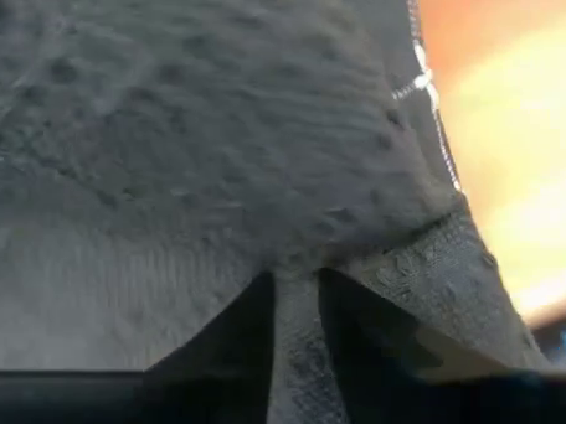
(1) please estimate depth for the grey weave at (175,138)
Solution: 105 millimeters
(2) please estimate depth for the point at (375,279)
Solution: 114 millimeters
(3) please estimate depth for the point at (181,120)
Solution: 103 millimeters
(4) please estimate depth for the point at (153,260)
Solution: 117 millimeters
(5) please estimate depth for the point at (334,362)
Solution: 87 millimeters
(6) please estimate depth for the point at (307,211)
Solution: 111 millimeters
